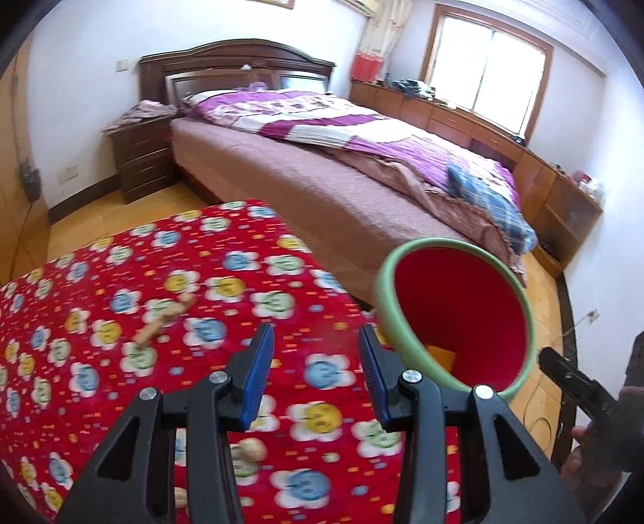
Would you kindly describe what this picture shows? A gripper with black and blue fingers is held over a red flowered surface in a bedroom, with a bin, a bed, a nightstand and a bright window beyond.
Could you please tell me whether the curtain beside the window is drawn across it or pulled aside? Pulled aside
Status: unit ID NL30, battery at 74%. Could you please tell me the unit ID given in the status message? NL30
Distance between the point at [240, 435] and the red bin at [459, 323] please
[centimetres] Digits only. 38.2
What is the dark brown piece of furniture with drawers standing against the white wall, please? A nightstand
